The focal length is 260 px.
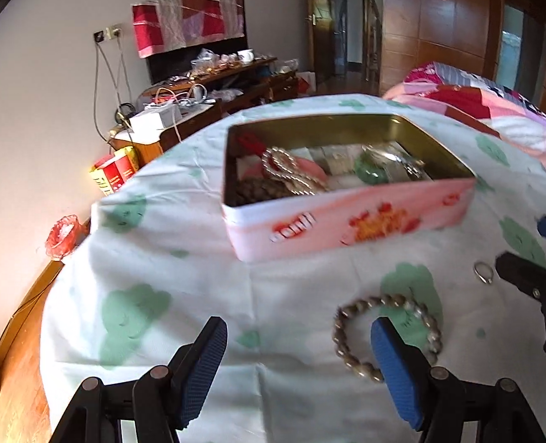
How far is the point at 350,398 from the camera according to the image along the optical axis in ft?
0.320

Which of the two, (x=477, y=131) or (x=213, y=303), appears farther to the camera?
(x=477, y=131)

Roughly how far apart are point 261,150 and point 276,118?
0.039 metres

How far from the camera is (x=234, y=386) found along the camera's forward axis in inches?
4.12

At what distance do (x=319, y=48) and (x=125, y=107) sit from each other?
2.626 meters

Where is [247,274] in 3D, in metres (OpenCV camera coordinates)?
(-0.017, 0.034, 0.165)

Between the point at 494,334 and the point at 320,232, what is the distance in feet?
0.453

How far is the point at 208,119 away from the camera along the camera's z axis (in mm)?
1239

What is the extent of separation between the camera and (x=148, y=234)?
195 millimetres

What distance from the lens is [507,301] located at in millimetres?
118

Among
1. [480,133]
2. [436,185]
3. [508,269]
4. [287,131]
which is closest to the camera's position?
[508,269]

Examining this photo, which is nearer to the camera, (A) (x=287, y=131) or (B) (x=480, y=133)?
(A) (x=287, y=131)

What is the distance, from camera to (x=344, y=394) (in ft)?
0.327

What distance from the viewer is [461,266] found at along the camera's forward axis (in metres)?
0.149

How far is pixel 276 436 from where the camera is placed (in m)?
0.083

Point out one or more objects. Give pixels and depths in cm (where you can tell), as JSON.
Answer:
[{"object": "dark bead bracelet", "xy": [341, 336]}, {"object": "pink open tin box", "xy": [350, 221], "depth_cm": 16.1}, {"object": "green bangle", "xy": [368, 171]}, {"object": "small silver ring", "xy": [484, 273]}]

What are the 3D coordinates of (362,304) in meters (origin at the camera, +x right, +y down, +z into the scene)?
(0.052, 0.048, 0.137)

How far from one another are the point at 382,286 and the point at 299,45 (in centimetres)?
309.3
